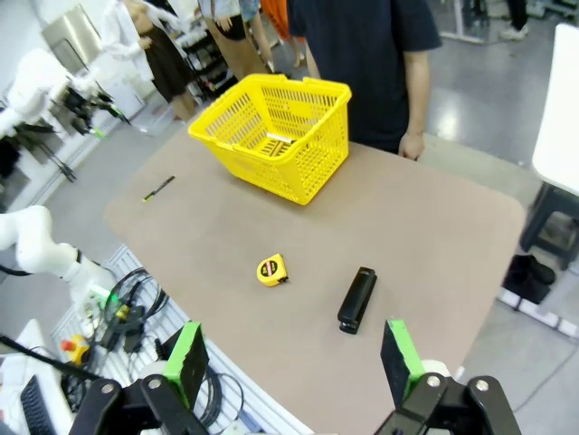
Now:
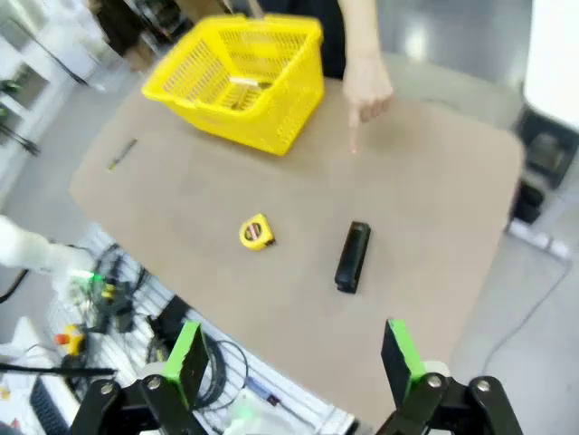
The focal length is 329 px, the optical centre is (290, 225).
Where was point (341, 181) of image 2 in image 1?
[355, 233]
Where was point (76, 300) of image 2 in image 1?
[90, 313]
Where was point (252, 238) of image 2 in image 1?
[267, 274]
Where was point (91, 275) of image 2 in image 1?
[109, 293]
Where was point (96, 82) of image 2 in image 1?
[139, 123]
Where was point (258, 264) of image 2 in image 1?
[269, 298]
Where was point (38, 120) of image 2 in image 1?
[78, 148]
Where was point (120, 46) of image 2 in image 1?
[168, 92]
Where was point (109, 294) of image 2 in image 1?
[123, 315]
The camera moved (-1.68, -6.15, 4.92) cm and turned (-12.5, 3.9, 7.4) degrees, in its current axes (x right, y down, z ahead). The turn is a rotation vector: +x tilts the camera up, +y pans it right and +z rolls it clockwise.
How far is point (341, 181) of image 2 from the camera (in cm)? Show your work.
Match in image 1: (355, 233)
Lens distortion: small
With the camera's turn undone = (355, 233) rotated by (12.5, -3.9, -7.4) degrees = (329, 154)
Parallax in y = 154 - 181 = -27 px
Pixels from centre = 154 - 225 = -71 px
Depth = (focal length * move down - pixels from centre * move ahead) / parallax = (329 * (-6.15) - (-71) * 4.92) / (-27) = (-2023.35 - (-349.32)) / (-27) = -1674.03 / (-27) = 62.0 cm
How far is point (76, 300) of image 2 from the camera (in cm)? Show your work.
Match in image 1: (90, 313)
Lens distortion: too large to triangulate
Estimated depth: about 86.6 cm
